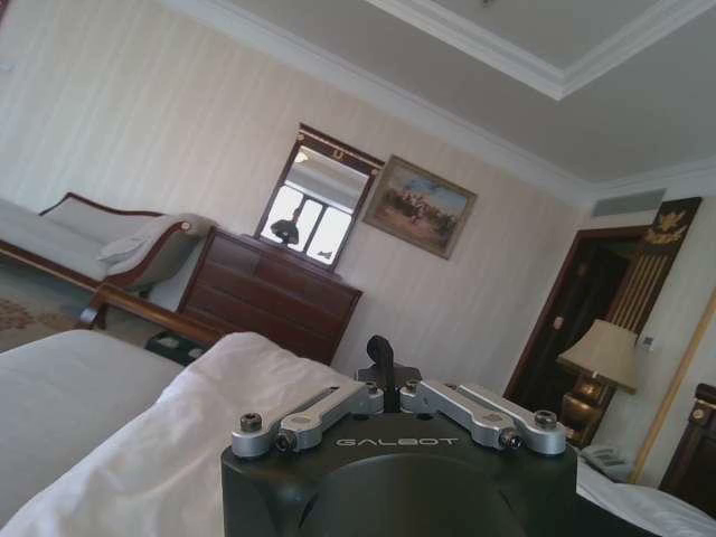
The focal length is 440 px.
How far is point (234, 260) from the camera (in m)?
3.105
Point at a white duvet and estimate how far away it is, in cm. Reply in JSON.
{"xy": [150, 481], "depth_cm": 61.0}
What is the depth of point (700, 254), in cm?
252.0
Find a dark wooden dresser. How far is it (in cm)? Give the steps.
Location: (247, 285)
Edges: (196, 266), (345, 327)
Apparent size = sqrt((345 - 196)^2 + (327 - 266)^2) = 161 px
Physical size ≈ 113.4 cm
Depth = focal length * physical size / apparent size = 440 * 113.4 / 161 = 309.9 cm
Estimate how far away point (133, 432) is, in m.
0.708
